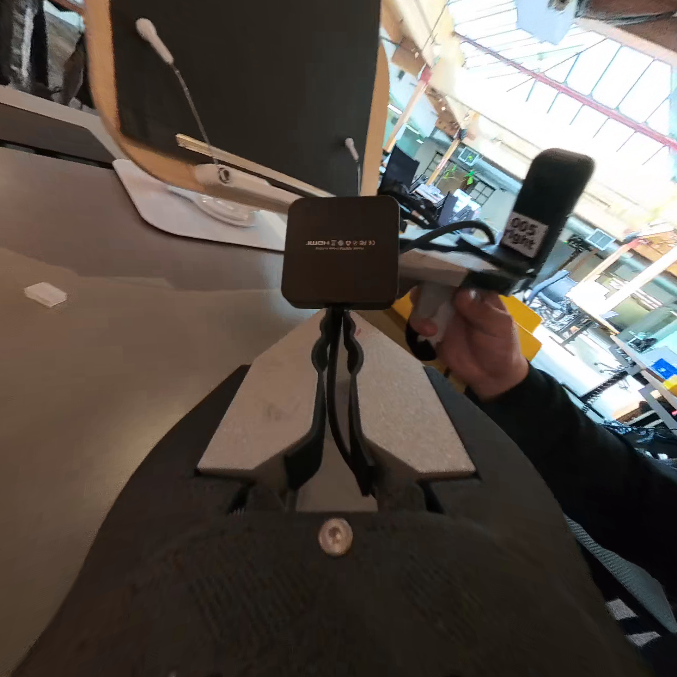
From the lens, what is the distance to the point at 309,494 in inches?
6.93

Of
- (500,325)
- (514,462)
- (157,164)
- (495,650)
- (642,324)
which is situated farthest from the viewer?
(642,324)

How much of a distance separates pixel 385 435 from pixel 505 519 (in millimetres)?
29

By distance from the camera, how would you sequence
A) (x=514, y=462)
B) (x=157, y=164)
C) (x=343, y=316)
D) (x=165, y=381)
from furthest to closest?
(x=157, y=164), (x=165, y=381), (x=343, y=316), (x=514, y=462)

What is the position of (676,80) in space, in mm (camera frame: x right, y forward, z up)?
(4089, 3440, 3128)

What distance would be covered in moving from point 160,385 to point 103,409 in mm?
30

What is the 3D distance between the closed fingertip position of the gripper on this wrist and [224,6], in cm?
26.7

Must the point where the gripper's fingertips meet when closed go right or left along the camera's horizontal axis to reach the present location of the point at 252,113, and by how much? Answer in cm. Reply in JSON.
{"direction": "left", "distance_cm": 7.7}

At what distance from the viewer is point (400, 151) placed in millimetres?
2116

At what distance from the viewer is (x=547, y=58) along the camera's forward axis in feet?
14.445

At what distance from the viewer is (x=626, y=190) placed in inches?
196.59

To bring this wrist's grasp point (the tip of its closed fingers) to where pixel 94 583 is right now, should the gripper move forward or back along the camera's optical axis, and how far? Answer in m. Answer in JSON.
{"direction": "back", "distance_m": 0.105}

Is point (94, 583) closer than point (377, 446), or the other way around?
point (94, 583)

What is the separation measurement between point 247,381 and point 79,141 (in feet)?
1.505

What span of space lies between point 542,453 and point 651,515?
0.349 feet

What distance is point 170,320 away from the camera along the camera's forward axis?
0.722ft

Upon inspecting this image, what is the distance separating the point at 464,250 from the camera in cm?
25.7

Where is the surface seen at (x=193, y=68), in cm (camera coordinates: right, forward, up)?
(-10.9, 21.4, 20.3)

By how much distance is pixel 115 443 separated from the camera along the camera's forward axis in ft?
0.475

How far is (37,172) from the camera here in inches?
10.48

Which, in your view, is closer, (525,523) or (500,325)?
(525,523)

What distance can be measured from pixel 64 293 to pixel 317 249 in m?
0.173

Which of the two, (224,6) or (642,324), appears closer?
(224,6)

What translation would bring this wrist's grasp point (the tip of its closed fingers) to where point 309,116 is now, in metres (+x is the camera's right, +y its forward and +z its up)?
(-0.031, 0.153, 0.225)

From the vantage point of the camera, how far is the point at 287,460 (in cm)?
6.7

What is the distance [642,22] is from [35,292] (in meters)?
4.995

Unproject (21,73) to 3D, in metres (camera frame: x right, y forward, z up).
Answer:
(-1.278, 1.144, 1.066)
